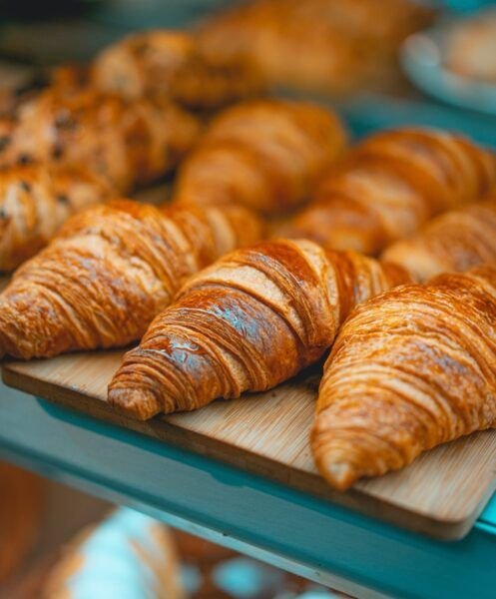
how far away is the flaky croissant at (247,326) from the camera in this shot
Answer in millimeters. A rough figure will do.
543 mm

What's the depth to the spot at (353,411)? Answer in millimeters. A rough figure will do.
497 mm

300 mm — is the spot at (309,497) closer than that to the camera? Reply YES or NO.
NO

What's the depth to the spot at (280,453)? Answer in millimeters. A rough figure will do.
522 mm

Where along the depth axis is the spot at (181,344), counting from the camera? Answer in millimeters. A rough figure will do.
536 mm

